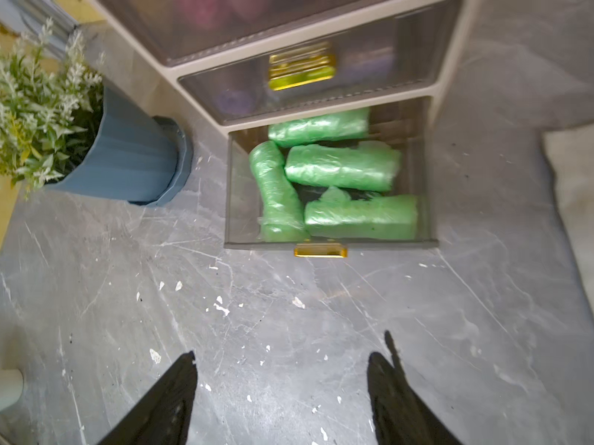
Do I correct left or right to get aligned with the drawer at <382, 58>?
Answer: Right, I think.
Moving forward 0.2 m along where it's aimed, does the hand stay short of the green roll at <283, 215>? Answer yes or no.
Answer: no
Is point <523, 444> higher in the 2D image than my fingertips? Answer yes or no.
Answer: No.
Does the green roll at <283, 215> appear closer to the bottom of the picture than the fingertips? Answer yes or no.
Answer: No.
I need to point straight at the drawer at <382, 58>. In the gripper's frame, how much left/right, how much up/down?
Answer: Shift 0.070 m right and 0.105 m up.
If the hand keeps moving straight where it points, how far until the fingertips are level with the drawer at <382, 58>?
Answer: It's 0.133 m.
